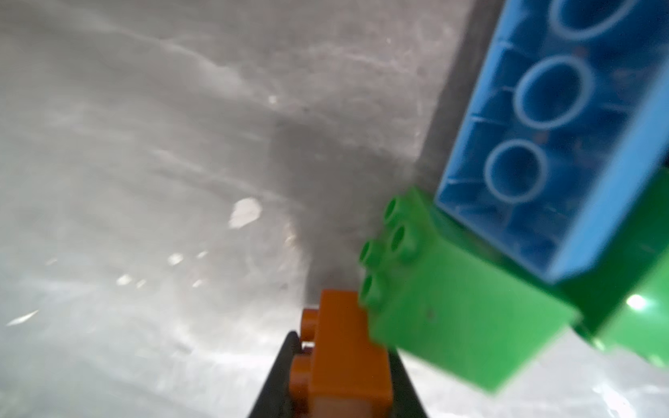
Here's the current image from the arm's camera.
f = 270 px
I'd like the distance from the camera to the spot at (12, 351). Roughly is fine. 0.14 meters
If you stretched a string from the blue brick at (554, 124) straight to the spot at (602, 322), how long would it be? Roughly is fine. 0.05 meters
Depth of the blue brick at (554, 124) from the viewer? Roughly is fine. 0.05 meters
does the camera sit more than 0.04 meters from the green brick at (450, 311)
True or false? true
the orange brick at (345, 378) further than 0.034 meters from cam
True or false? true
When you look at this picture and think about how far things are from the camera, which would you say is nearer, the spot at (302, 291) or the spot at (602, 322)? the spot at (602, 322)
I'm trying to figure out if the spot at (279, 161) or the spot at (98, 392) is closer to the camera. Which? the spot at (279, 161)
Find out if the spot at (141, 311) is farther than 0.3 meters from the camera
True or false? false
